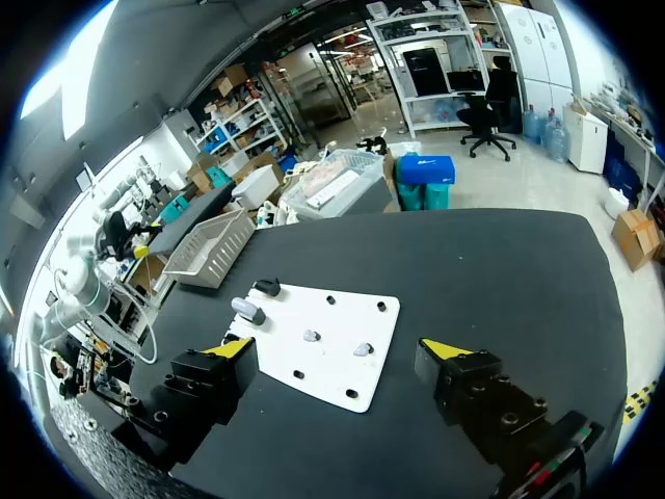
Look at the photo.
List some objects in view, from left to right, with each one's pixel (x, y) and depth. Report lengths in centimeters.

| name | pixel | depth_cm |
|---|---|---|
| cardboard box | [197, 173] | 283.3 |
| beige plastic basket | [204, 257] | 68.1 |
| gray plastic peg | [248, 311] | 32.5 |
| cardboard box | [266, 158] | 268.8 |
| white board with holes | [330, 346] | 28.1 |
| clear plastic bin | [369, 168] | 70.9 |
| blue box | [411, 169] | 113.9 |

